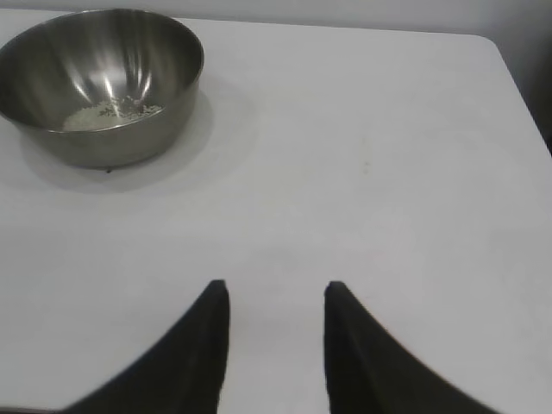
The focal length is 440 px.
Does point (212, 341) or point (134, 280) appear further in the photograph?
point (134, 280)

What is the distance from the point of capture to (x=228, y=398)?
0.318 metres

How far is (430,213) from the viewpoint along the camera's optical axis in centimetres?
43.3

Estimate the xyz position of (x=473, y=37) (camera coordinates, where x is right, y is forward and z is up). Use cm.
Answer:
(28.8, 66.2, 23.7)

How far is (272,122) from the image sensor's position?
0.526 metres

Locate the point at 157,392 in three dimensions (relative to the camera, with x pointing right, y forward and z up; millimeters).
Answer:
(-19, 71, -31)

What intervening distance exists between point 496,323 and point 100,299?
0.322 m

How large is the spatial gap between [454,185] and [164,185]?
11.76 inches

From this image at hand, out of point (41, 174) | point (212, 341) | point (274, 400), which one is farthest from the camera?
point (41, 174)

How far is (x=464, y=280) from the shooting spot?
0.383m

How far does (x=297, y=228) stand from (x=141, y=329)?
0.529 feet

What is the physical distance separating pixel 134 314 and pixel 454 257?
0.279 meters

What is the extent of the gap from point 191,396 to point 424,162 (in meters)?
0.447

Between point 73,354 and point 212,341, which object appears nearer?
point 212,341

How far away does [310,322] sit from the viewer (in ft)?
1.169

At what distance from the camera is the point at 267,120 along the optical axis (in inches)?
20.83

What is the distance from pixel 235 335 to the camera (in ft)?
1.142

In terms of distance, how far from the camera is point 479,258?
0.399m

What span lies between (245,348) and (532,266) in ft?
0.855

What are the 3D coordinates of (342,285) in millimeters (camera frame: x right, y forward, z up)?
(54, 376, -75)

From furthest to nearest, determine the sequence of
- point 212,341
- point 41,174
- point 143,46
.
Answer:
point 143,46
point 41,174
point 212,341

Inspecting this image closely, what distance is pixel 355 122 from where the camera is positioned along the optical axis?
1.730 ft

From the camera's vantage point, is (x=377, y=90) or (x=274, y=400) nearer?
(x=274, y=400)
